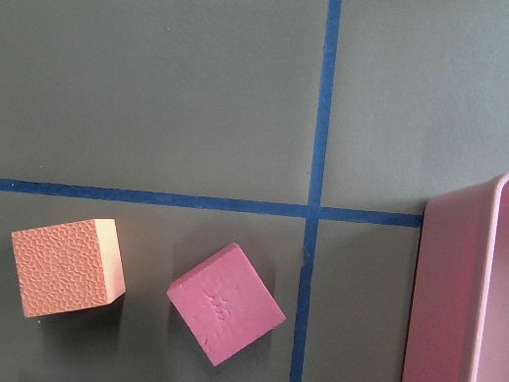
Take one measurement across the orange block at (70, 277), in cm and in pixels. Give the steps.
True size ~ 6.0 cm
Opposite edges: (62, 224), (76, 311)
Size in pixels = sqrt((76 - 62)**2 + (311 - 224)**2) = 88 px
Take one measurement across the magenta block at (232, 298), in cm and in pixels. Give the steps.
True size ~ 6.0 cm
Opposite edges: (188, 328), (260, 280)
Size in pixels = sqrt((260 - 188)**2 + (328 - 280)**2) = 87 px
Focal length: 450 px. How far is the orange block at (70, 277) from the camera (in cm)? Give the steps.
Distance = focal length * true size / size in pixels = 450 * 6.0 / 88 = 30.7 cm
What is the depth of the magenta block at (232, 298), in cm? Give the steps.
Distance = focal length * true size / size in pixels = 450 * 6.0 / 87 = 31.0 cm
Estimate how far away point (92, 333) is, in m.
0.374
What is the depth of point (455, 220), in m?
0.309
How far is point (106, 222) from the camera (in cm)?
34.5
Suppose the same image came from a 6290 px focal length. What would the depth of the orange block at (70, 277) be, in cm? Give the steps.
Distance = focal length * true size / size in pixels = 6290 * 6.0 / 88 = 428.9 cm
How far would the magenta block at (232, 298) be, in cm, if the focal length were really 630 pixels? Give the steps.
Distance = focal length * true size / size in pixels = 630 * 6.0 / 87 = 43.4 cm
